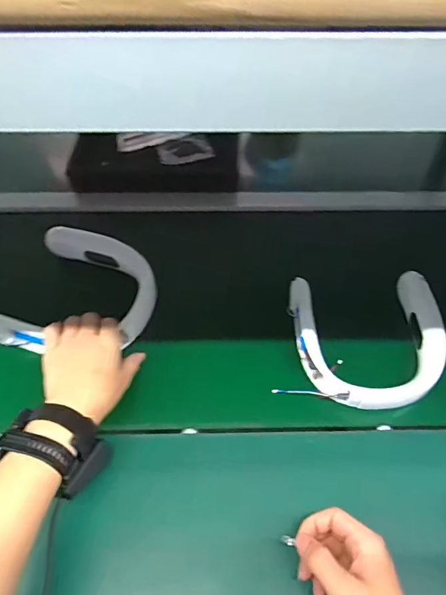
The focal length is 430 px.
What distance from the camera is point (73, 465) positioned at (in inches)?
16.91

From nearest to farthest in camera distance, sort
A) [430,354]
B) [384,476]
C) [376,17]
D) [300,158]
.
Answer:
[376,17]
[430,354]
[384,476]
[300,158]

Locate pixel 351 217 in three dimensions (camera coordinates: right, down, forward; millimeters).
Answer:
(250, -152, 832)

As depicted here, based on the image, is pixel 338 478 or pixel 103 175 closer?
pixel 338 478

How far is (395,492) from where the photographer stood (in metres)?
0.667

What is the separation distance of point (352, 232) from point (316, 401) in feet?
1.255

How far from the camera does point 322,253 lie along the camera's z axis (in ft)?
2.876

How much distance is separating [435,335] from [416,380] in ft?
0.223

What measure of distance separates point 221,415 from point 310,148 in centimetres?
123.1

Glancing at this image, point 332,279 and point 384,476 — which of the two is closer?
point 384,476

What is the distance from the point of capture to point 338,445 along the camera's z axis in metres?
0.772

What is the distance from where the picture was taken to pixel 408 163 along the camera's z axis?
137.6 cm

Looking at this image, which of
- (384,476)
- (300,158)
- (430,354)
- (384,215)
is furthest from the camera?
(300,158)

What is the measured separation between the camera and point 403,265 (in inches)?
30.08

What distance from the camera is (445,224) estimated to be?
73.1 cm

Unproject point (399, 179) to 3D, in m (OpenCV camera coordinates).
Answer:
(0.584, -0.384, 1.416)

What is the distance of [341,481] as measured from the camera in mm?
743

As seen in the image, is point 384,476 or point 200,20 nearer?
point 200,20

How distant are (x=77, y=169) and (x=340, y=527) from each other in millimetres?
774

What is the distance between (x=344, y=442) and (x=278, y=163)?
1.210 m

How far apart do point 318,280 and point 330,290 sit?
3.6 centimetres

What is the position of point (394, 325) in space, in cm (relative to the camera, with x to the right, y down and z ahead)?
(31.0, 5.2, 74.8)

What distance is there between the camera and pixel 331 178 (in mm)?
1597
